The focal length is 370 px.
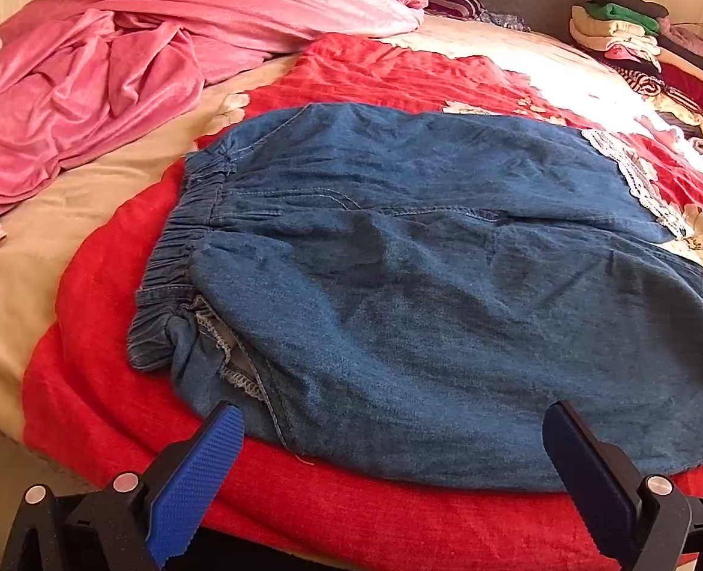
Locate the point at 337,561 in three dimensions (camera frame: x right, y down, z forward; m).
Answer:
(-0.010, 0.121, 0.131)

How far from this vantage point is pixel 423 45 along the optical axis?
0.77 metres

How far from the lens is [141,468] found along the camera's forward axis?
142 millimetres

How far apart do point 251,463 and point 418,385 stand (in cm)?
8.7

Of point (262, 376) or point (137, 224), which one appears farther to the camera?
point (137, 224)

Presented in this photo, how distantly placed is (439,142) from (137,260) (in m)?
0.28

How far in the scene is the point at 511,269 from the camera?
8.50 inches

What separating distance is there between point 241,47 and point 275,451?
2.169ft

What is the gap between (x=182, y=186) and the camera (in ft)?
0.94

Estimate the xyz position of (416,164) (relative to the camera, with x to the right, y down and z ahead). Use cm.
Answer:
(5.3, -10.2, 29.7)

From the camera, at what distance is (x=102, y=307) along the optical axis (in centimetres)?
19.3

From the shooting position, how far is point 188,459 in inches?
2.96

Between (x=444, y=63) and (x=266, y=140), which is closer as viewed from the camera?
(x=266, y=140)

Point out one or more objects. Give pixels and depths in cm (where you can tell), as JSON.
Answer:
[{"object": "red blanket", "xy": [90, 355], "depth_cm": 17.4}, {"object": "denim pants", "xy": [440, 282], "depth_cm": 20.1}, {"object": "bed", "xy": [61, 253]}]

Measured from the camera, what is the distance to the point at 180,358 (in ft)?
0.53

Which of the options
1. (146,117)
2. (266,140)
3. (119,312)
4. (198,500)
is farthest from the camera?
(146,117)

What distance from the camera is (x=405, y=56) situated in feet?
1.91

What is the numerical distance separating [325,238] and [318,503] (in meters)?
0.15
